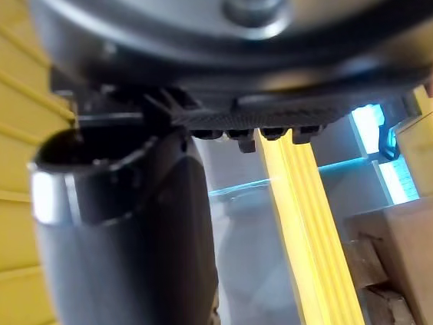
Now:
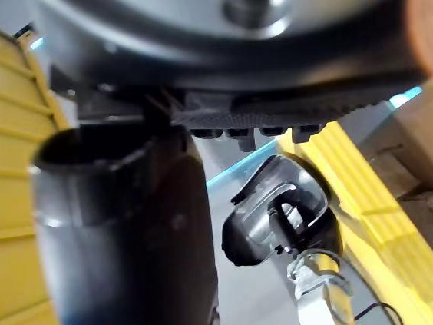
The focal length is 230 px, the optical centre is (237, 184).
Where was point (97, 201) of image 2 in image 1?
on the gripper
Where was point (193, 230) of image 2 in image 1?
on the gripper
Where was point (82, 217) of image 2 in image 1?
on the gripper
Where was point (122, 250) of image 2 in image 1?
on the gripper
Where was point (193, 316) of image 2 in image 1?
on the gripper
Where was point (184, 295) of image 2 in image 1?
on the gripper
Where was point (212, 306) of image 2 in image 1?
on the gripper
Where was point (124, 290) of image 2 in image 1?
on the gripper
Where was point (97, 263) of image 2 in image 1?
on the gripper
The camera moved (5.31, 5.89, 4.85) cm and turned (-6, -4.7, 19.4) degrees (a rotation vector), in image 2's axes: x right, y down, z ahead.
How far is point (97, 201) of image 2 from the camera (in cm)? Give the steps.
Match in image 1: it moves with the camera, so can't triangulate
Depth by eye ≈ 4.2 cm
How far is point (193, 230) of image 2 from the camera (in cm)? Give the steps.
Match in image 1: it moves with the camera, so can't triangulate
Depth by eye ≈ 6.5 cm
